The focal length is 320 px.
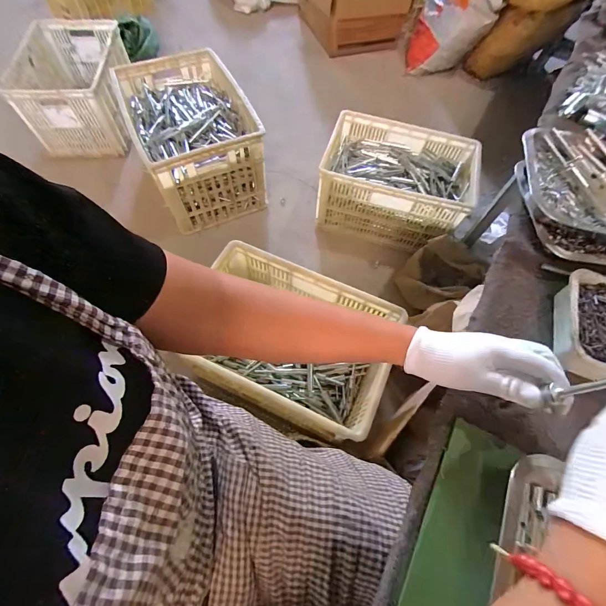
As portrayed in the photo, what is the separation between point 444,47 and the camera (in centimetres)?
152.3

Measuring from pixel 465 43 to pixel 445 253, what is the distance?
1.239 m

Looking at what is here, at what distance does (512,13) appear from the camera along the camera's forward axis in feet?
4.449

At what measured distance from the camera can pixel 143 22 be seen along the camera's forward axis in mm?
1461

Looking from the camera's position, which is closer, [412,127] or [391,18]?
[412,127]

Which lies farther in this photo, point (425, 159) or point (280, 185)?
point (280, 185)

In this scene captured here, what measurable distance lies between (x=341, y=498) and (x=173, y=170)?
89.9 centimetres

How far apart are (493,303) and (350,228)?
743 mm

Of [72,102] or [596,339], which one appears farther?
[72,102]

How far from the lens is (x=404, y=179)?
1037mm

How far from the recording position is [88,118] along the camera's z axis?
1.093 meters

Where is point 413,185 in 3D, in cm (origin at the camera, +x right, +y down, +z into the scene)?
(35.7, -37.9, 103.5)

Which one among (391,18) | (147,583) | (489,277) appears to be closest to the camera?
(147,583)

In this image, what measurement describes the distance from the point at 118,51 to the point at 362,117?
966mm

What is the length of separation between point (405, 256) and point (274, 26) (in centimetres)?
158.7

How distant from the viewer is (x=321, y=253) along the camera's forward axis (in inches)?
45.21

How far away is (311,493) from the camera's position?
0.402 metres

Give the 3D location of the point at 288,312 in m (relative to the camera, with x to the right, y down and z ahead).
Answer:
(-0.016, 0.010, 0.343)

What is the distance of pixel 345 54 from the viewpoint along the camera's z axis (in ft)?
5.387

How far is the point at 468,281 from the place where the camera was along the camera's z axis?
2.939 feet

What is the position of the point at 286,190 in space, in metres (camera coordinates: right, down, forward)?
(-0.065, -0.434, 1.240)

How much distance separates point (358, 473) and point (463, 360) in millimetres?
273

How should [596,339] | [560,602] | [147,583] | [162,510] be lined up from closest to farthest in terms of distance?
1. [560,602]
2. [147,583]
3. [162,510]
4. [596,339]
